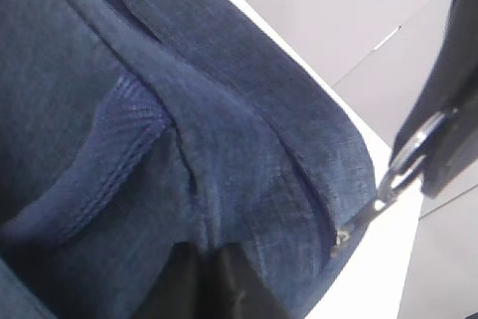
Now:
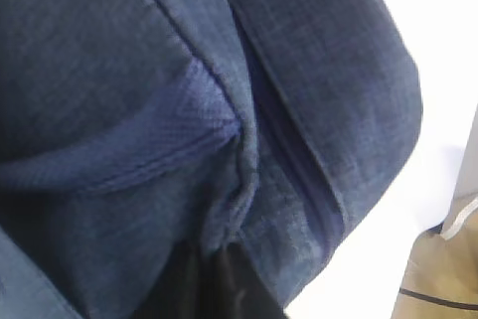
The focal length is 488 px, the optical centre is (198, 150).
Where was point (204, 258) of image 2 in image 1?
on the gripper
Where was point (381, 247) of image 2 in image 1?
out of view
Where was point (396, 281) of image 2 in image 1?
out of view
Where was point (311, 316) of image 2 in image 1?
out of view
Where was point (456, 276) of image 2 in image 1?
out of view
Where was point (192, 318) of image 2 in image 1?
on the gripper
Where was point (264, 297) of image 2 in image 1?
on the gripper
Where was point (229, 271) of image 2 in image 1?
on the gripper
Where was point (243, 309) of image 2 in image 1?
on the gripper
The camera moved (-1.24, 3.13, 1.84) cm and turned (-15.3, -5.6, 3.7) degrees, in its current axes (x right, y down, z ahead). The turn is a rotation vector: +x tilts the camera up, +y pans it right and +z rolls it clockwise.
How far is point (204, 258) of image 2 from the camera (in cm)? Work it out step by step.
Match in image 1: it moves with the camera, so can't triangulate
Estimated depth: about 10.8 cm
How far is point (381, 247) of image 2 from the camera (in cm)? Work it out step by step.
Match in image 1: out of view, so can't triangulate
Estimated depth: about 37.5 cm
